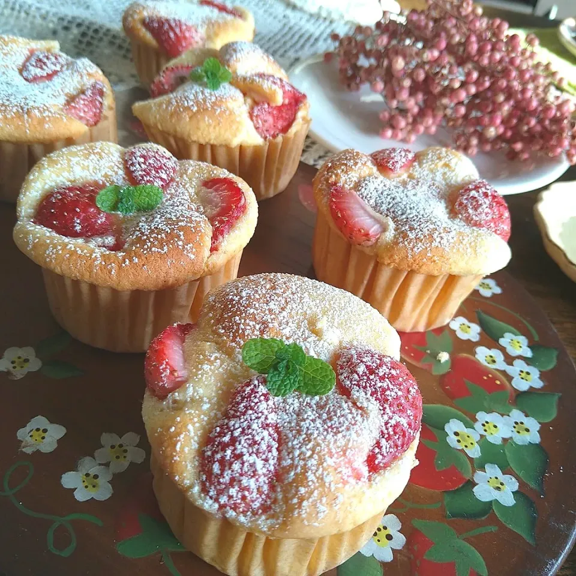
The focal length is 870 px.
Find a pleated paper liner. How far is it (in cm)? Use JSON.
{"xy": [127, 309], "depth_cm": 26.6}
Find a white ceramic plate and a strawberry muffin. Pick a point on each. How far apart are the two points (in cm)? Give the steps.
White ceramic plate: pixel (364, 128), depth ≈ 38.5 cm
Strawberry muffin: pixel (131, 237), depth ≈ 26.0 cm
Gap in the image plane ≈ 9.8 cm
Depth gap = 38.5 - 26.0 = 12.5 cm
Straight-line distance = sqrt(gap in the image plane^2 + depth gap^2) = sqrt(9.8^2 + 12.5^2) = 15.9 cm
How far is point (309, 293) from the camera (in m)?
0.254
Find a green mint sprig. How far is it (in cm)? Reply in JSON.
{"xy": [288, 368], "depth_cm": 22.7}
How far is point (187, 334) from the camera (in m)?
0.243
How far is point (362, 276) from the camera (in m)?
0.298
